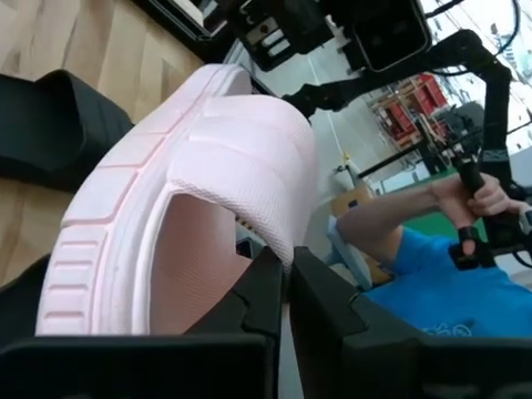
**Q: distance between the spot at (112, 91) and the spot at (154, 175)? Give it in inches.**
15.5

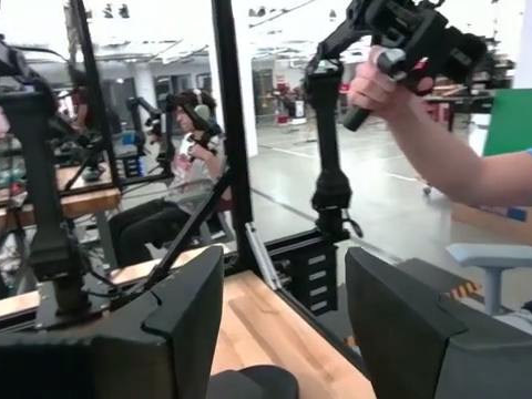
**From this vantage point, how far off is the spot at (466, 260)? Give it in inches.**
36.2

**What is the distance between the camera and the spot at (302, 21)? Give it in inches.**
220.3

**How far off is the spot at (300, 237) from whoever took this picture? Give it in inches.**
36.6

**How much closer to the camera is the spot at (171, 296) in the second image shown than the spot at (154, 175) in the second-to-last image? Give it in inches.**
1.3

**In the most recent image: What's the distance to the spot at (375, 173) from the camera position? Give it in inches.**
199.1

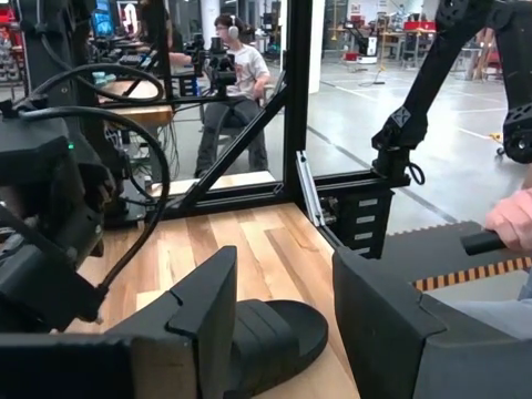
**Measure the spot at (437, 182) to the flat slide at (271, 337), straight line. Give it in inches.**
123.4

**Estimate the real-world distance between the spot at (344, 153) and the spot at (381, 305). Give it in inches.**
135.5

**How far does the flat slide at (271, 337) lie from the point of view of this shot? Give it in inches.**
14.3

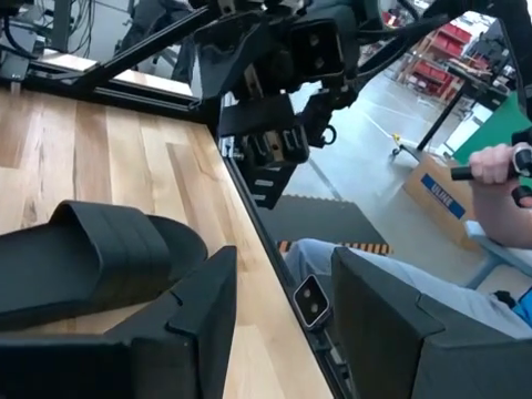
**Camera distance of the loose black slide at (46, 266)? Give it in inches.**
11.5

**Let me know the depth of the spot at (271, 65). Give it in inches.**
11.3

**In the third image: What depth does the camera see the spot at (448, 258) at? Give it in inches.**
81.8

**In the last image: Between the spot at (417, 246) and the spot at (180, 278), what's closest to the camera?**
spot at (180, 278)

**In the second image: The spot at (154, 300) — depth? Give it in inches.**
2.7

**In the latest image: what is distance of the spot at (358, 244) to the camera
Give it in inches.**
89.6

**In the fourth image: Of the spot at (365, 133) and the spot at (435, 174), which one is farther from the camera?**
spot at (365, 133)

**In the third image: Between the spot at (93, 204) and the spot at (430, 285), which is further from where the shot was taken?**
spot at (430, 285)

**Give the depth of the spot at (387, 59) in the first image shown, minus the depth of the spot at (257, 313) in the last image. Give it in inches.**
-4.8

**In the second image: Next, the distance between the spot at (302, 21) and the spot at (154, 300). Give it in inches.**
244.6

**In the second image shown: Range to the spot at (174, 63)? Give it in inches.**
199.3

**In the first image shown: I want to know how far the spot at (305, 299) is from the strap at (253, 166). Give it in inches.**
1.8

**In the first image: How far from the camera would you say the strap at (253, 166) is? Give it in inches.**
4.3

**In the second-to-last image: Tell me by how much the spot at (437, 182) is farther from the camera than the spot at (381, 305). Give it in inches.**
119.9

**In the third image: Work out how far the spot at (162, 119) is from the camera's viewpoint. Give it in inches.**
64.2

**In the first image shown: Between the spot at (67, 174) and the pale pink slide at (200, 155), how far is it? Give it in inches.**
9.4

